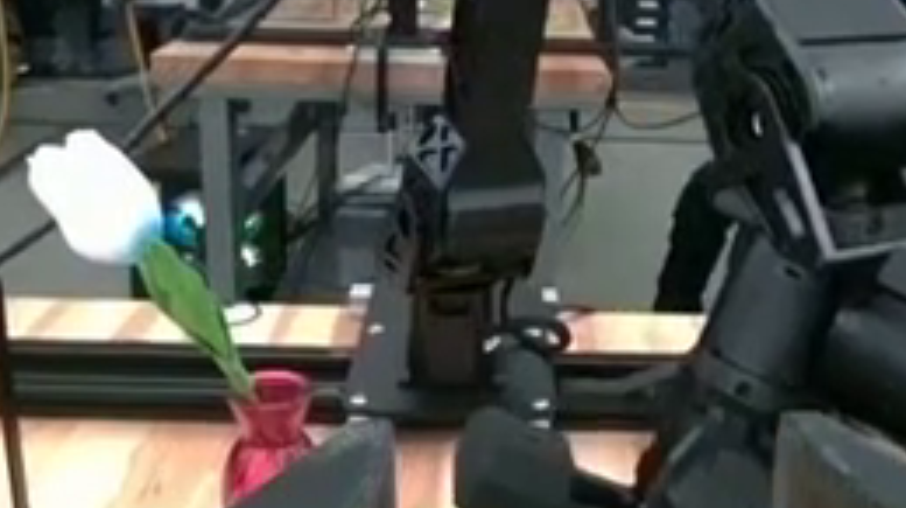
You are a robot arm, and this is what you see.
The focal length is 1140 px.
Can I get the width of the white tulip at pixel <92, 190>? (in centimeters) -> About 3.2 centimeters.
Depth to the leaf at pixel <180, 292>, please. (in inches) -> About 16.9 inches.
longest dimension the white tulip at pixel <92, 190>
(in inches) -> About 1.9 inches.
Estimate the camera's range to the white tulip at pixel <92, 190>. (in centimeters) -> About 38.9 centimeters.
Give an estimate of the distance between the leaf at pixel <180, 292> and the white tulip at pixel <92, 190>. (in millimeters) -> About 57 millimeters.
